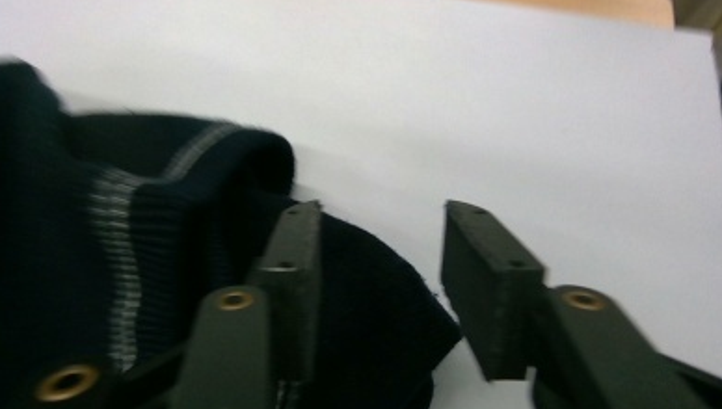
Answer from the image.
Prompt: how far away is the spot at pixel x=17, y=2 from the camera in this shot
Response: roughly 268 mm

Prompt: Which of these is closer to the viewer: the spot at pixel x=412, y=142 or the spot at pixel x=633, y=313?
Response: the spot at pixel x=633, y=313

Prompt: Could you estimate how far the spot at pixel x=629, y=192 is from the camera?
Response: roughly 166 mm

Prompt: the camera and the spot at pixel x=175, y=309 less than 69 mm apart?
Response: no

